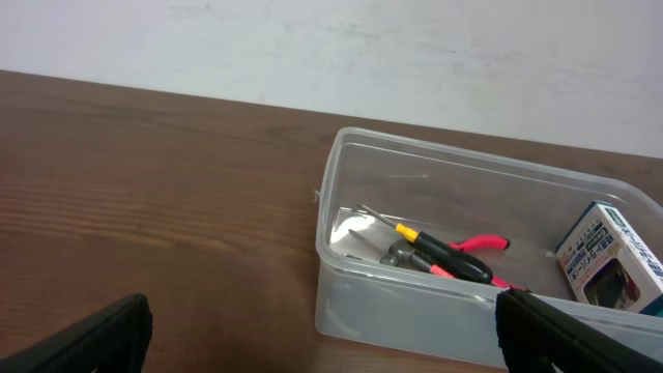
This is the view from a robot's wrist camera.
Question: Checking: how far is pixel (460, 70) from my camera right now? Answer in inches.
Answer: ~23 in

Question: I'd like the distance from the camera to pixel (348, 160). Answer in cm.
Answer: ~36 cm

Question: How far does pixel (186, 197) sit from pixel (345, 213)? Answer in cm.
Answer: ~18 cm

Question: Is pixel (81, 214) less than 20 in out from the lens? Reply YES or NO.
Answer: YES

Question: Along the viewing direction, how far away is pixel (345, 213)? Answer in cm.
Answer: ~39 cm

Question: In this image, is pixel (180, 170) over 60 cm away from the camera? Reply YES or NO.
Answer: NO

